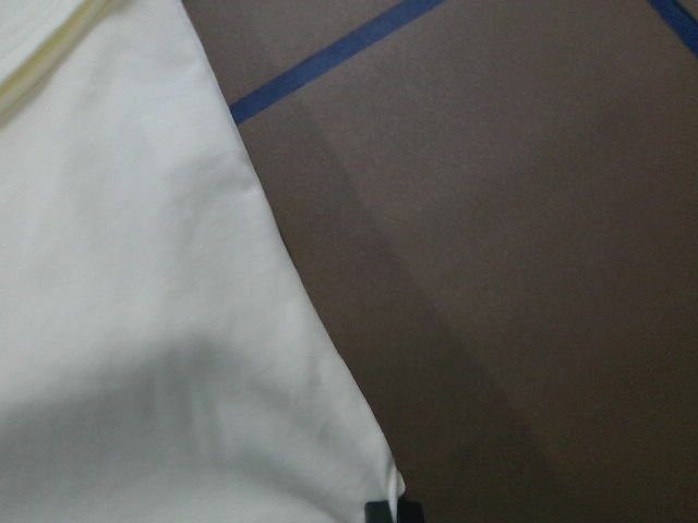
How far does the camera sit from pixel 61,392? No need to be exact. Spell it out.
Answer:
twenty centimetres
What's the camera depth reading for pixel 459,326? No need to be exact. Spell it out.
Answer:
nineteen centimetres
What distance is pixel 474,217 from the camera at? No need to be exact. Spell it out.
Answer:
nineteen centimetres
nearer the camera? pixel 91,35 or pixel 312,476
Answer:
pixel 312,476
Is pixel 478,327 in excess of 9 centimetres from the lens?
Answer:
yes
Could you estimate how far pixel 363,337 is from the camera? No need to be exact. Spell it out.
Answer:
nineteen centimetres
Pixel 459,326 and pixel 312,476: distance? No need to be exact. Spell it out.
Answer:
seven centimetres
